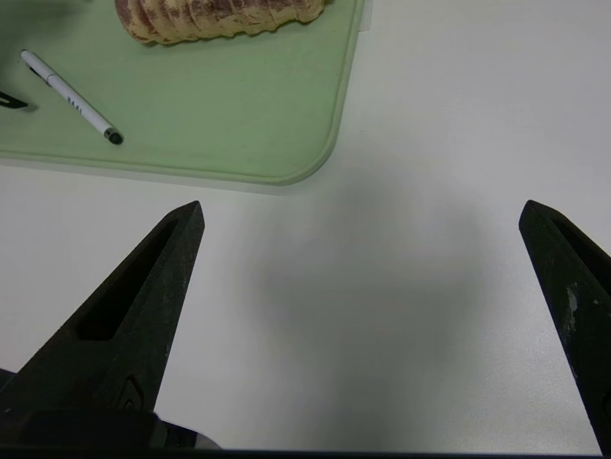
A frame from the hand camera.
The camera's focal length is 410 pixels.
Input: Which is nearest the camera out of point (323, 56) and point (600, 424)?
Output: point (600, 424)
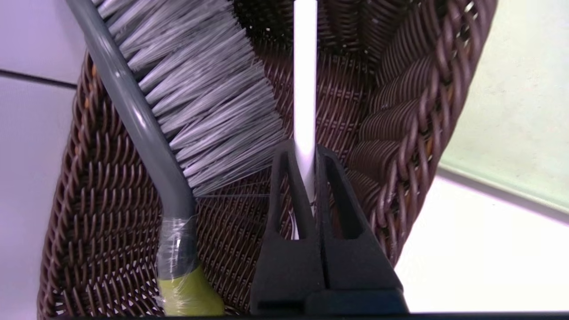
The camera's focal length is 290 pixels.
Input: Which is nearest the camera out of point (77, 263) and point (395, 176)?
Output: point (395, 176)
